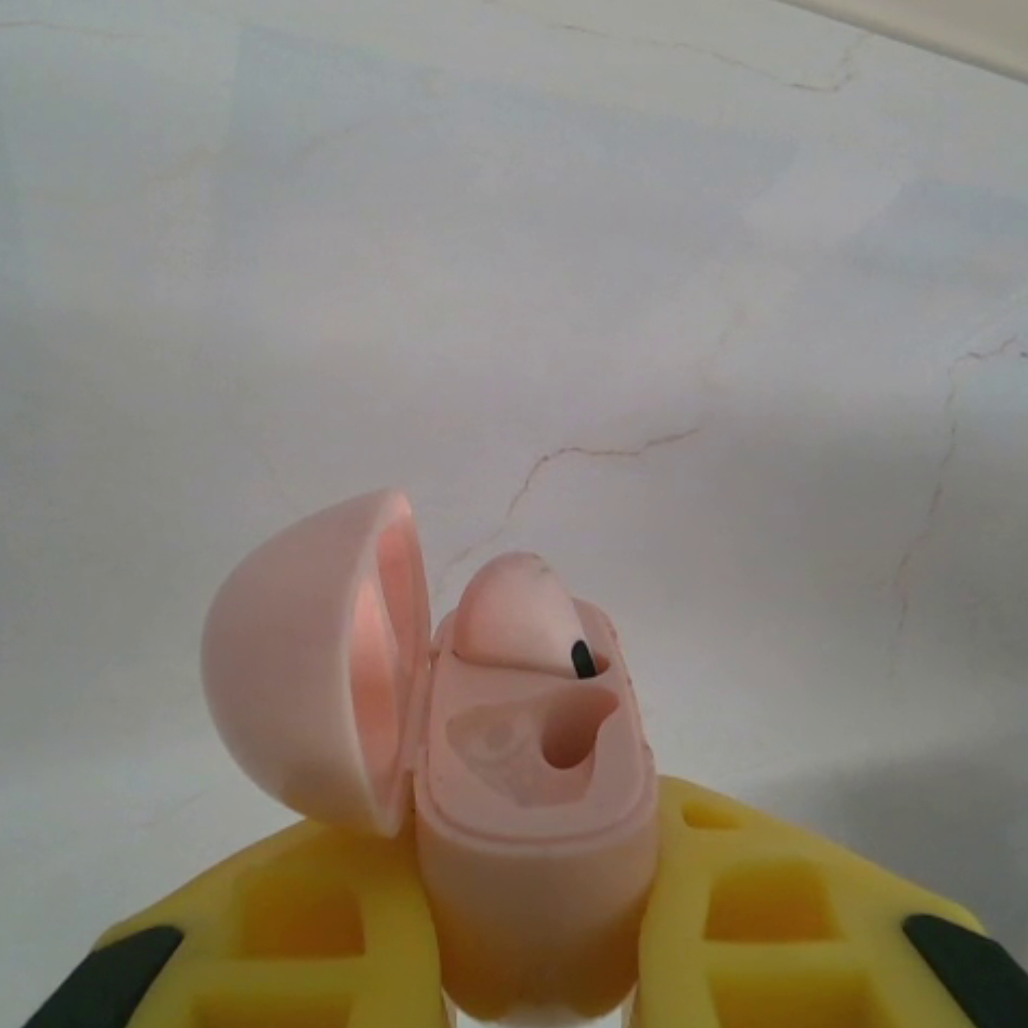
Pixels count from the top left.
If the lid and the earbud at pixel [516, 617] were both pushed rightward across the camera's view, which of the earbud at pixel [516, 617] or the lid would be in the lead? the earbud
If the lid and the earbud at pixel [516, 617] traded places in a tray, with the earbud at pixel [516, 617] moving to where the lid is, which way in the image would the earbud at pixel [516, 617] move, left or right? left
